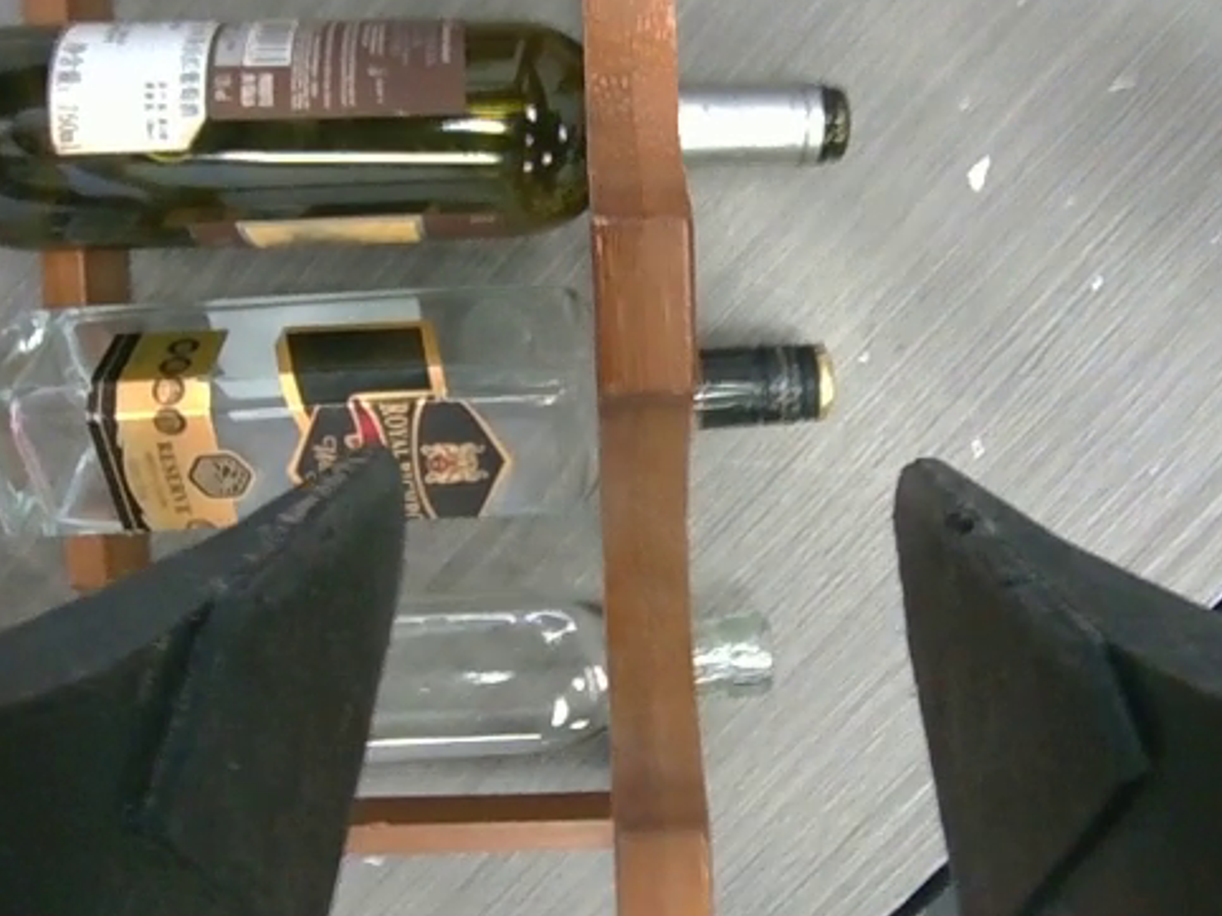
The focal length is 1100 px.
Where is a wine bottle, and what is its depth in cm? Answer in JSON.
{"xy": [130, 135], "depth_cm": 33.1}
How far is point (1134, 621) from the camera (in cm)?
8.5
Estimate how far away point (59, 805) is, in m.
0.064
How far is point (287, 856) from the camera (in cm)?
10.3
